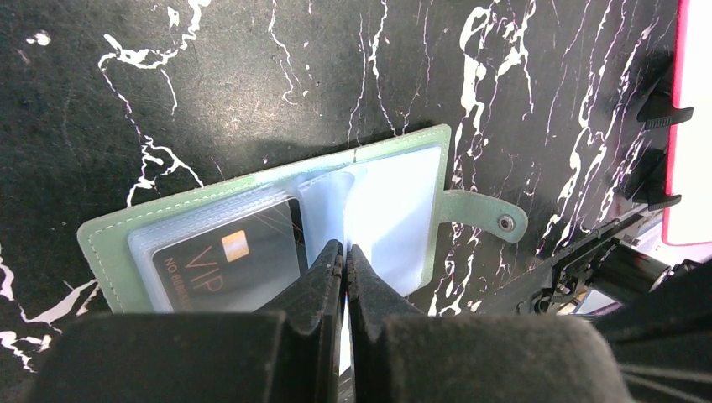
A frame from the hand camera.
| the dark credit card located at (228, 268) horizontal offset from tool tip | left: 0.042 m |
